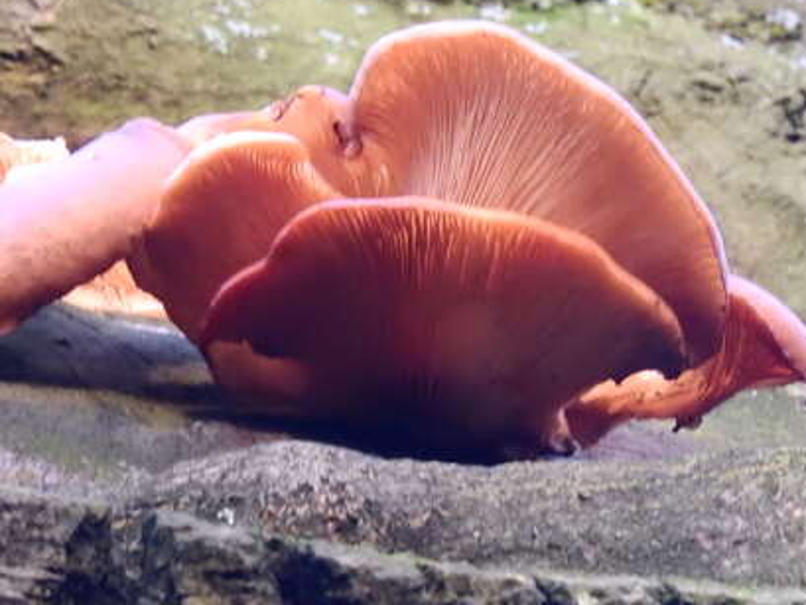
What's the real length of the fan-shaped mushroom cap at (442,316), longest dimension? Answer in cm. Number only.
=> 7.0
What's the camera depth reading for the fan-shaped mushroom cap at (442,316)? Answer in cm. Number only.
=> 30.2
